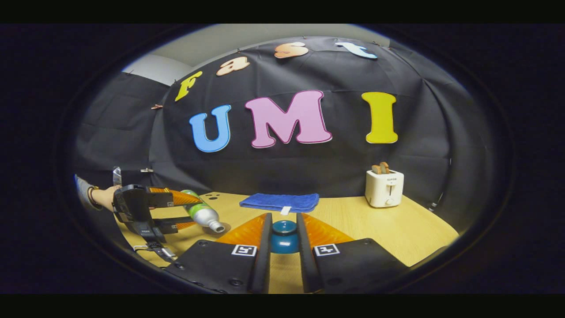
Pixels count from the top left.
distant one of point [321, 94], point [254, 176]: point [254, 176]
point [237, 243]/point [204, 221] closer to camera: point [237, 243]
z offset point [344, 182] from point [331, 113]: 8.6 centimeters
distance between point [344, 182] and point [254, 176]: 42.4 centimeters
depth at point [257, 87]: 47.4 centimeters
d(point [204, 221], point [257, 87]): 60.1 centimeters
